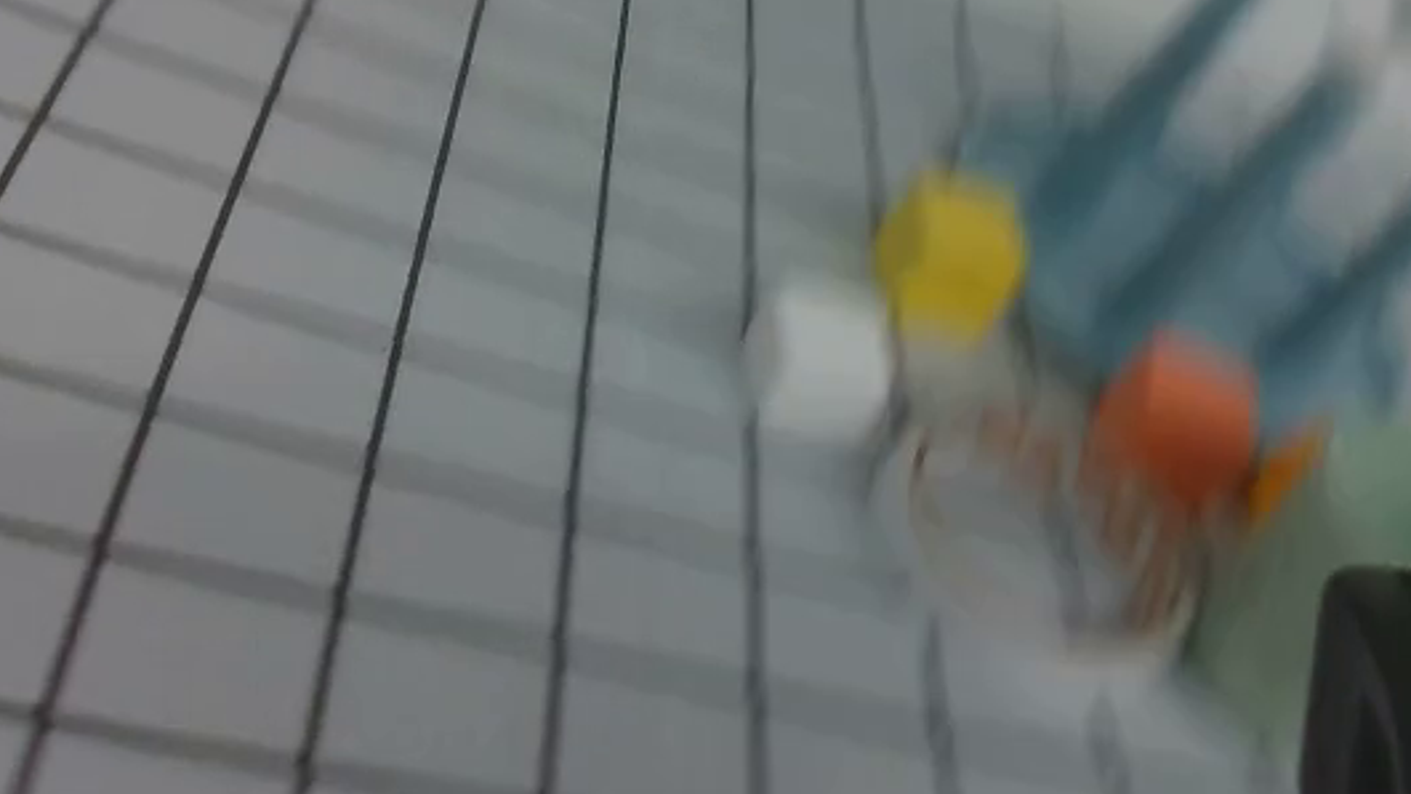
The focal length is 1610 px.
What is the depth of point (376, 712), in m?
0.309
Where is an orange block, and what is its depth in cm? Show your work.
Pixel: (1175, 416)
Endpoints: (1118, 374), (1251, 461)
Apparent span = sqrt((1251 - 1118)^2 + (461 - 374)^2) = 159 px
Actual span: about 4.7 cm
Distance = focal length * actual span / apparent span = 1610 * 4.7 / 159 = 47.6 cm
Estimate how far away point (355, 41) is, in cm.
46.2
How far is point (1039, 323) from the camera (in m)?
0.523
